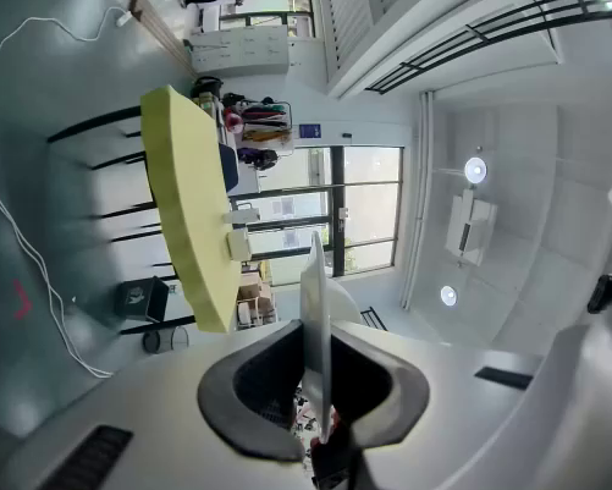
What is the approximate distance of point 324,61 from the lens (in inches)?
112.46

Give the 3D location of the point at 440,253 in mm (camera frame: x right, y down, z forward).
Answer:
(3732, 289, 4517)

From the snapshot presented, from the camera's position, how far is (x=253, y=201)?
4.13 metres

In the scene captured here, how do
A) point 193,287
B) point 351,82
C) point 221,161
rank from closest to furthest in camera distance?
point 193,287
point 221,161
point 351,82

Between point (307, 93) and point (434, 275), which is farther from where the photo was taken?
point (434, 275)

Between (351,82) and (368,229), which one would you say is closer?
(351,82)

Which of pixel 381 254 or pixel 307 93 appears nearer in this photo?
pixel 307 93

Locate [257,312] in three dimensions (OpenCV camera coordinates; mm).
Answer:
(-1043, 1458, 3824)

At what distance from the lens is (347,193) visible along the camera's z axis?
4.48 meters

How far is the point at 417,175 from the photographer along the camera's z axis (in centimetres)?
428.9

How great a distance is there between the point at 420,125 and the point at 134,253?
560.2 cm

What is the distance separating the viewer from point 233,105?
8.316 feet

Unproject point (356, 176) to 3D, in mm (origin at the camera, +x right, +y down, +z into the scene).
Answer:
(1258, -1701, 4342)

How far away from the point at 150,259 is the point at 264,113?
2.92 metres

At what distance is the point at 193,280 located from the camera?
2.458ft

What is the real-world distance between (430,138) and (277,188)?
3.85 metres

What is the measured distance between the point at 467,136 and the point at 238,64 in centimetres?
515.5

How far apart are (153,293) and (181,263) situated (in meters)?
0.62

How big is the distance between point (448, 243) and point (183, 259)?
534.3cm

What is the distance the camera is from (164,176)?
1.842 ft

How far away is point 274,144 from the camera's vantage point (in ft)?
10.39

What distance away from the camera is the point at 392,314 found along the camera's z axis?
5.58m

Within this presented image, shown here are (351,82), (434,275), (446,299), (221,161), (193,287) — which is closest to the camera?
(193,287)
